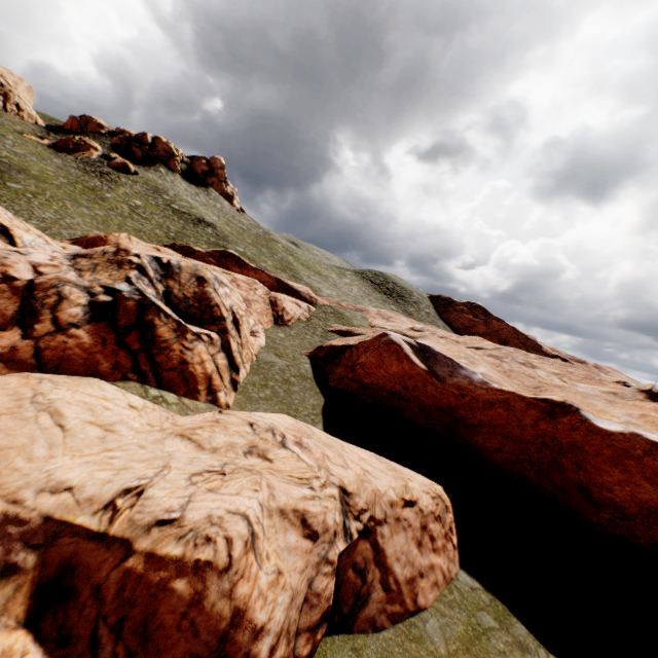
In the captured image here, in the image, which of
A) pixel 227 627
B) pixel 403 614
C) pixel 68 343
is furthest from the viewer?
pixel 68 343

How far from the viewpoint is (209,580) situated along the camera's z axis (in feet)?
23.4

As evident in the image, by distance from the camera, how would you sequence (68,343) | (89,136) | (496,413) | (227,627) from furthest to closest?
(89,136) > (496,413) > (68,343) > (227,627)

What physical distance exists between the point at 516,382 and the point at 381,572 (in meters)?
19.2

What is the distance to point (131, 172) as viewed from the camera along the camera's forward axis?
50406 mm

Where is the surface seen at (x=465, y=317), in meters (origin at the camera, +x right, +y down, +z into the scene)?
(26.78, -2.32, 64.69)

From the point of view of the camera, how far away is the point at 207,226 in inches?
1897

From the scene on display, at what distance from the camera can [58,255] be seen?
1609 centimetres

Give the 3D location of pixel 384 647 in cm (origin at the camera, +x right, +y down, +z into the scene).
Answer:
(175, 1010, 1045)

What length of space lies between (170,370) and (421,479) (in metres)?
13.2

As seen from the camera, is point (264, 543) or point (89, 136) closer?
point (264, 543)

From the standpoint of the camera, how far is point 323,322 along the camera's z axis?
116 ft

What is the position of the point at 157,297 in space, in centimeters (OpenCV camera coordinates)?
(-867, -159, 1667)

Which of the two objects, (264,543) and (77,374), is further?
(77,374)

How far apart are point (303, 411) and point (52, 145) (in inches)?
2359

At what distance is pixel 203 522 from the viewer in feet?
26.2

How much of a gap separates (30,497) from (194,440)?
4.39 meters

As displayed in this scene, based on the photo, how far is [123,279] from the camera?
1576cm

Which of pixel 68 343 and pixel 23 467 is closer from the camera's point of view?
pixel 23 467

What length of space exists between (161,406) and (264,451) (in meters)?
5.65

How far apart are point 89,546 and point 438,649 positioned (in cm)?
1139

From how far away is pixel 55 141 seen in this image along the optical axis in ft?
165

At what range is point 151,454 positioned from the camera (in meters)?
10.2
